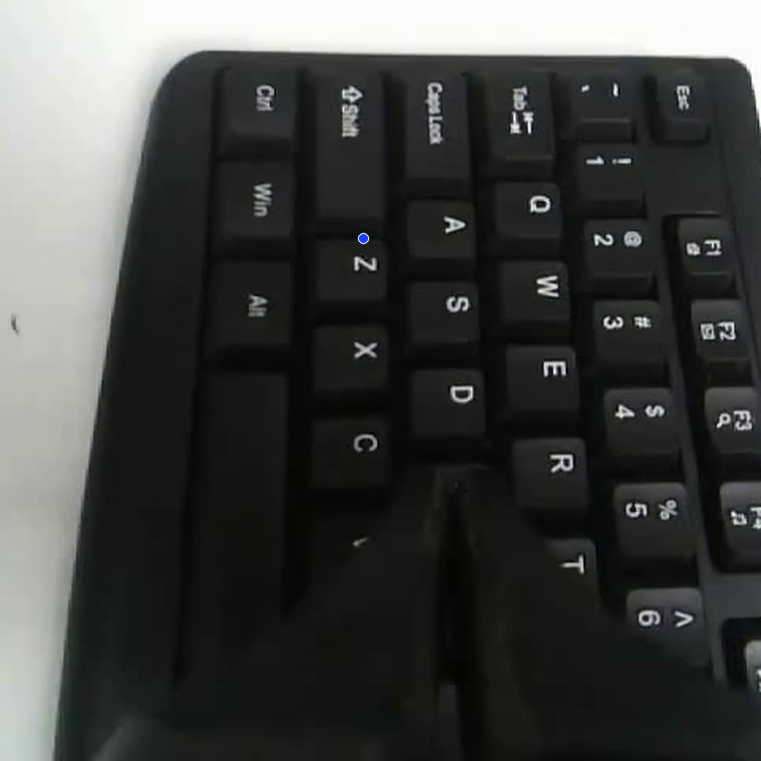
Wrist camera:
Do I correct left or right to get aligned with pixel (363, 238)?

left

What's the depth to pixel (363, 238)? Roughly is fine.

16 centimeters

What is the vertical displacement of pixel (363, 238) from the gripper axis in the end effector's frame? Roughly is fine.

4 centimeters up

